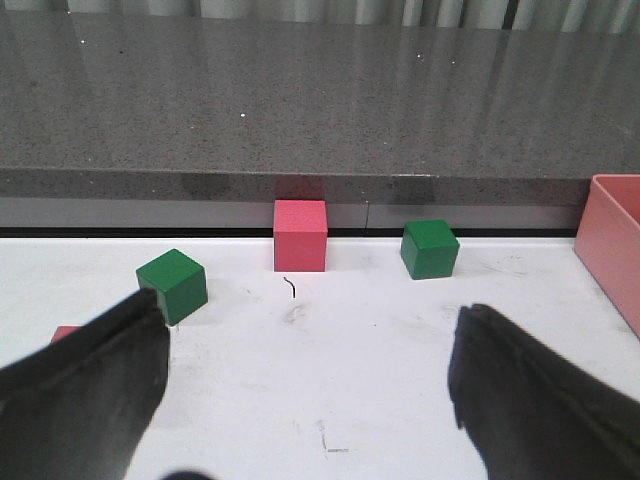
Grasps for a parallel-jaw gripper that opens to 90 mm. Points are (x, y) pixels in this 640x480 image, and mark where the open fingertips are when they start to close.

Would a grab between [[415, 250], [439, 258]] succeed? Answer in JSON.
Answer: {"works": false, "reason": "too_narrow"}

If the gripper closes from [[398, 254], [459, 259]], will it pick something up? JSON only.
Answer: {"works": true}

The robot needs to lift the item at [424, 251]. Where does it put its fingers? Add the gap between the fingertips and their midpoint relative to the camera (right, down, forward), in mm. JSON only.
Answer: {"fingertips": [[392, 241], [464, 266]], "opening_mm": 88, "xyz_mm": [126, 42, 579]}

